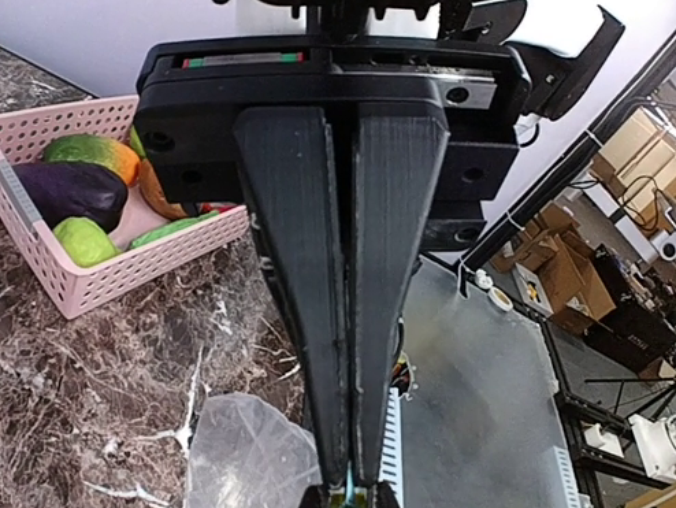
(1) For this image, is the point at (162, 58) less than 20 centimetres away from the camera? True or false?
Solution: true
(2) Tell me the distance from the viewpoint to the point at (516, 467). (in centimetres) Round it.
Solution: about 58 centimetres
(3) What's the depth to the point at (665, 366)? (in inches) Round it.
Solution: about 130 inches
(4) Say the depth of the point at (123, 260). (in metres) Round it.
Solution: about 0.37 metres
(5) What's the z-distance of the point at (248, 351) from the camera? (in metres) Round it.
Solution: about 0.48 metres
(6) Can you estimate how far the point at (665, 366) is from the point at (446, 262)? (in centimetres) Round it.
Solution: about 372 centimetres
